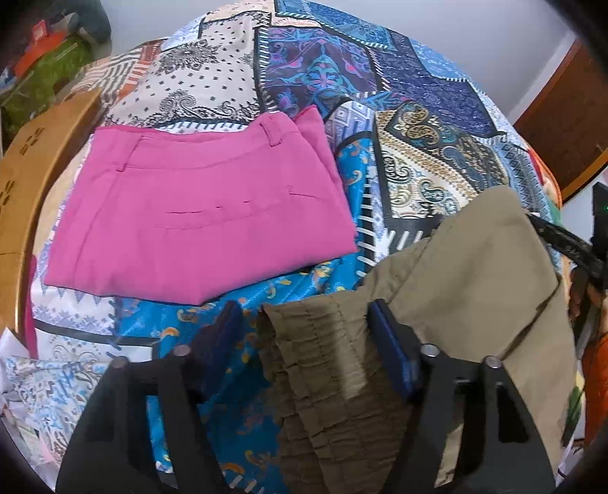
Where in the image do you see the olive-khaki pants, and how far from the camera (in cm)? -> x=471, y=281, 10.8 cm
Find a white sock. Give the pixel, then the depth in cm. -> I don't see a white sock.
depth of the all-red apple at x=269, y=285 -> I can't tell, because I don't see any all-red apple.
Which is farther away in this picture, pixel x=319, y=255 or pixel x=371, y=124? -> Pixel x=371, y=124 is more distant.
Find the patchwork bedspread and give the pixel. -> x=414, y=152
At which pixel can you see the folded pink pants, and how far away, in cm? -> x=198, y=213, 15.9 cm
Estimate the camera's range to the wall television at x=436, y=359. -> This image doesn't seem to have a wall television in it.
